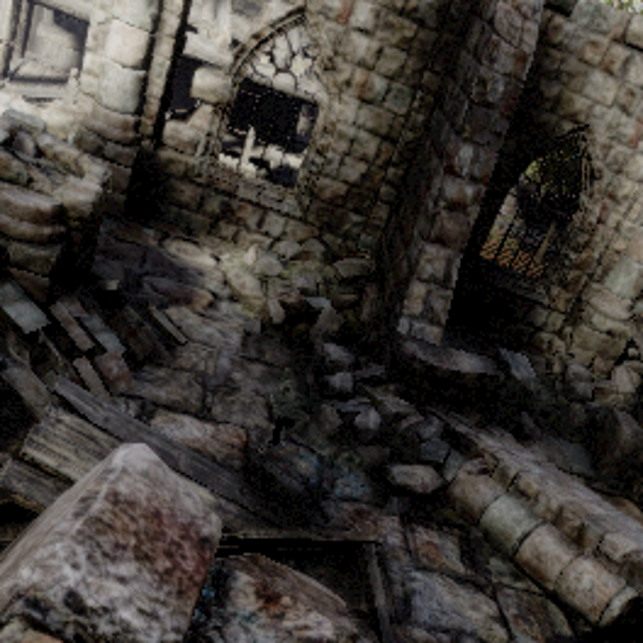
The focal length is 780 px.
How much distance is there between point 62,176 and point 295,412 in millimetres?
4119

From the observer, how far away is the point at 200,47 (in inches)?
778

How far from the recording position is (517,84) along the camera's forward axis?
11902 mm

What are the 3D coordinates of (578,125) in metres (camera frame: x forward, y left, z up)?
(14.72, -4.70, 3.44)

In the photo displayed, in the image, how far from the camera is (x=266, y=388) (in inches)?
430

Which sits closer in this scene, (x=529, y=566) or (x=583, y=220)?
(x=529, y=566)

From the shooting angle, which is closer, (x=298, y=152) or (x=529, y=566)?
(x=529, y=566)

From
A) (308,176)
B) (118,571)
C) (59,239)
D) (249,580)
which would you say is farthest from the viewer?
(308,176)

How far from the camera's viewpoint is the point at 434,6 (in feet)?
45.6

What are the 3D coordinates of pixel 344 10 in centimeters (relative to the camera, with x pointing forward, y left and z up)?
(1388, -43, 495)

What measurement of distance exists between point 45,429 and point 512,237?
30.0 m

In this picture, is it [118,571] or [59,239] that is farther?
[59,239]

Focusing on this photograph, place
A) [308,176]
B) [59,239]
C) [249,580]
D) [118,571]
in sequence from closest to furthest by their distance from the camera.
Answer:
[118,571], [249,580], [59,239], [308,176]

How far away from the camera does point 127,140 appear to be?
14001 mm

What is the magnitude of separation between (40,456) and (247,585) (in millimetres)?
5453

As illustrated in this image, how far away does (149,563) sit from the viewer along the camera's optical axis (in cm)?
144

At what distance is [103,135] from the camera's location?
45.6 feet

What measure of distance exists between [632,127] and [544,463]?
744 cm

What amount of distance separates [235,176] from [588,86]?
6.52m

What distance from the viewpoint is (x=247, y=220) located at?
15.3m

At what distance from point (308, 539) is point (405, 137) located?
906 cm

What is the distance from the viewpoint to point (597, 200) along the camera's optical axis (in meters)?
15.3

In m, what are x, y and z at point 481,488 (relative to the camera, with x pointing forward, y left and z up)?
(9.53, -2.02, -2.12)
